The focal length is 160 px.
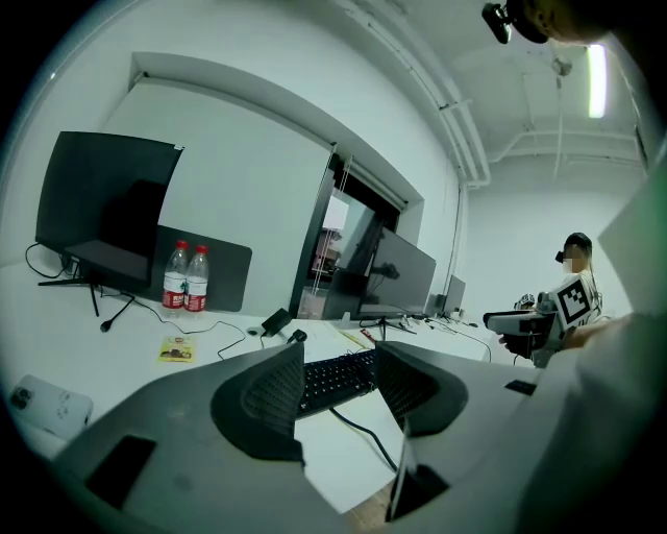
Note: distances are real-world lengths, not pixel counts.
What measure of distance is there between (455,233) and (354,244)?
5.185ft

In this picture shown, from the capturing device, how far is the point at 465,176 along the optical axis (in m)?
1.69

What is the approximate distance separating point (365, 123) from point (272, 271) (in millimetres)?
1003

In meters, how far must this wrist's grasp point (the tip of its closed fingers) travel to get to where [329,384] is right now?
0.26

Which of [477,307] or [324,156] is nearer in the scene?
[324,156]

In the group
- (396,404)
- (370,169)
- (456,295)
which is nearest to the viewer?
(396,404)

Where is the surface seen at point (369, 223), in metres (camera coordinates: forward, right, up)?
(1.300, 0.289, 0.365)

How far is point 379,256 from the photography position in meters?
0.59

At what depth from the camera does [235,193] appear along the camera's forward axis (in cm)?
58.6

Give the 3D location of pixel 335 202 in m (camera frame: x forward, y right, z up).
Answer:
(1.043, -0.003, 0.441)

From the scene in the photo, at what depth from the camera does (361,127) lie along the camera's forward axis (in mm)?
725

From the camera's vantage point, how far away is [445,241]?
1581mm

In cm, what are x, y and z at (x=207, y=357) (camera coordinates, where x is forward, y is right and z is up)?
(25.9, -27.8, -19.8)

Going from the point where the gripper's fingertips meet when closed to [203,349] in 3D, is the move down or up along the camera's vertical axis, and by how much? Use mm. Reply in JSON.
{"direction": "down", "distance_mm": 138}

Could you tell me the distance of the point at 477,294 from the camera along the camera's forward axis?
1654mm

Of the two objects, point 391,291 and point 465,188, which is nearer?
point 391,291

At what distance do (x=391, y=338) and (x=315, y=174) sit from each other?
0.92 meters

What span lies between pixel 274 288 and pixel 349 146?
3.033ft

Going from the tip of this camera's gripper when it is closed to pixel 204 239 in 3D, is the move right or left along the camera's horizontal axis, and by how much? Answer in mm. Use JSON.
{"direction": "left", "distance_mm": 413}

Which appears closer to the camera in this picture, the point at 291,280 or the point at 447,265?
the point at 291,280

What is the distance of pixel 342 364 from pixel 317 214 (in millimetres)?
794

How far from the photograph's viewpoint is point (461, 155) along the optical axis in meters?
1.42

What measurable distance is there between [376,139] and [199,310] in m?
1.20

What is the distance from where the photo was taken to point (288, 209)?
2.419 feet

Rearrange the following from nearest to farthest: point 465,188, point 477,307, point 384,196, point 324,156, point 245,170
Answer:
point 245,170, point 324,156, point 384,196, point 477,307, point 465,188

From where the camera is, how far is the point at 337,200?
105.0 cm

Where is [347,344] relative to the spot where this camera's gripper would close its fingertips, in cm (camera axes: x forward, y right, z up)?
(41.6, 3.5, -22.6)
